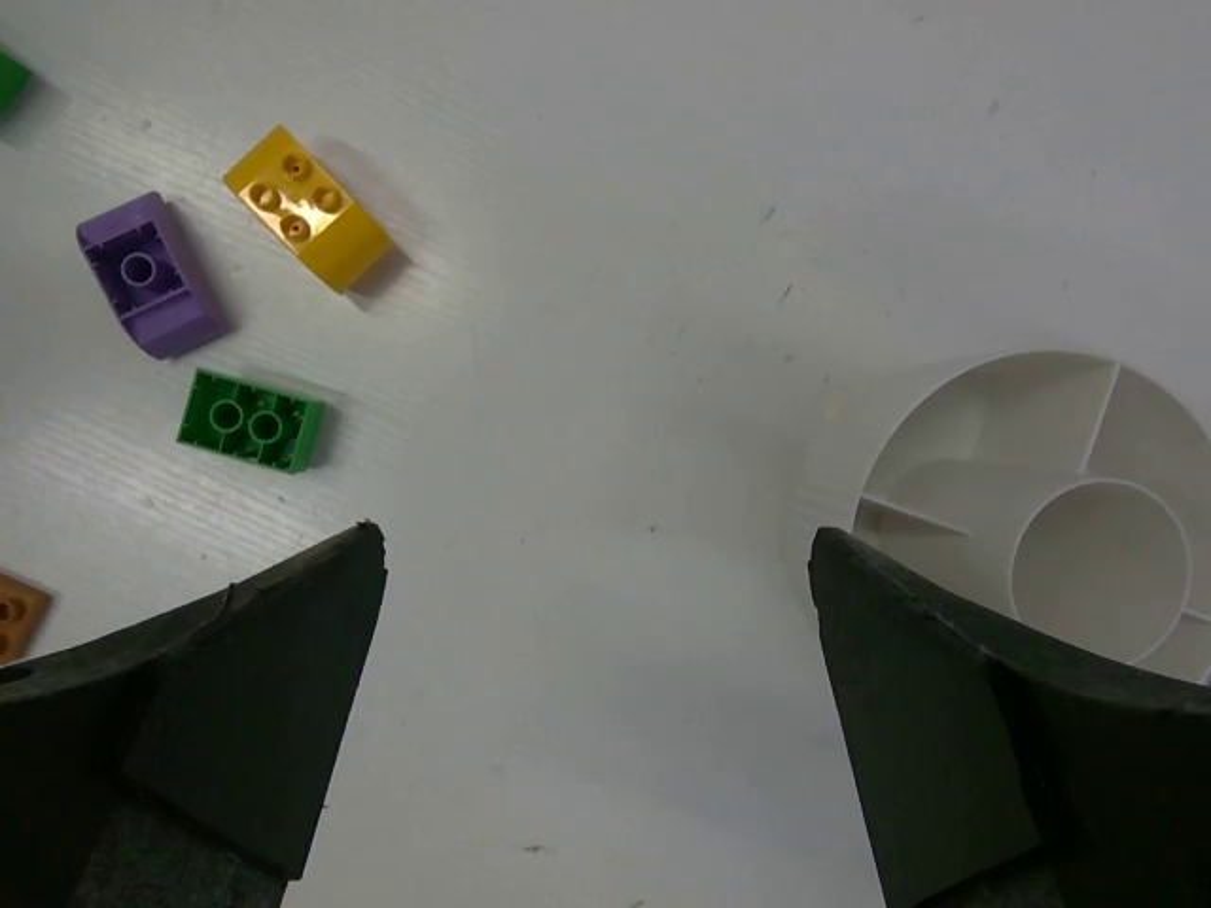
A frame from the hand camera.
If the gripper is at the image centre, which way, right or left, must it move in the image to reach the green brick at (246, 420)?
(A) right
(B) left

B

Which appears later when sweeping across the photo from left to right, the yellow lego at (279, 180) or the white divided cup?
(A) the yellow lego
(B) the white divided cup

B

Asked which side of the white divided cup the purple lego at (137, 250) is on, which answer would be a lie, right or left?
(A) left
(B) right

B

